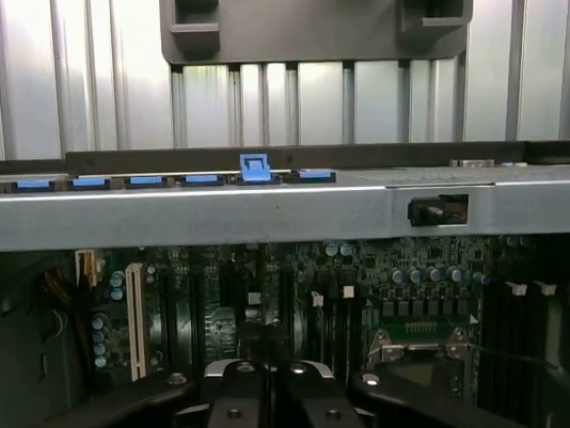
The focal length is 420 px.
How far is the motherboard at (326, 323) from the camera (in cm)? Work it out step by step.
Actual span ≈ 27.4 cm
Edge pixels: (91, 331), (482, 319)
Apparent span = √((482 - 91)² + (331 - 319)²) = 391 px
Depth = focal length · actual span / apparent span = 420 · 27.4 / 391 = 29.4 cm
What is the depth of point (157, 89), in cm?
29.1
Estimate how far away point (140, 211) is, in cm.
13.0
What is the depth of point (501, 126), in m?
0.299
